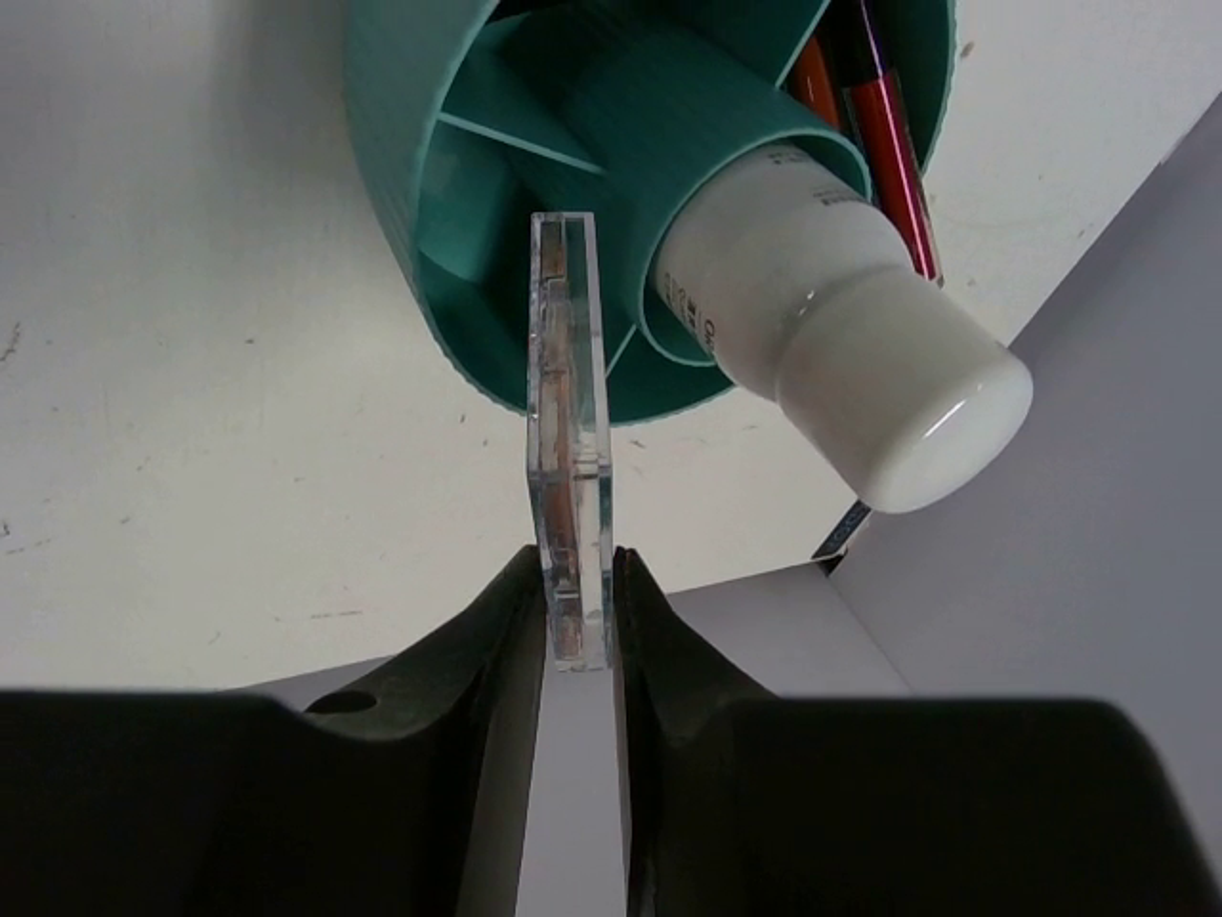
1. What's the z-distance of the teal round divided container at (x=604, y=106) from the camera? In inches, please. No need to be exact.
7in.
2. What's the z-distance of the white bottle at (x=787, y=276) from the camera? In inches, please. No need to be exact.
5in.
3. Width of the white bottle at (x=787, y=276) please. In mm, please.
35mm.
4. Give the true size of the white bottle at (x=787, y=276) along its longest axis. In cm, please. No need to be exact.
8cm.
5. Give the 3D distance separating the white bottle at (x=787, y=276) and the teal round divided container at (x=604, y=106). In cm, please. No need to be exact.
7cm.
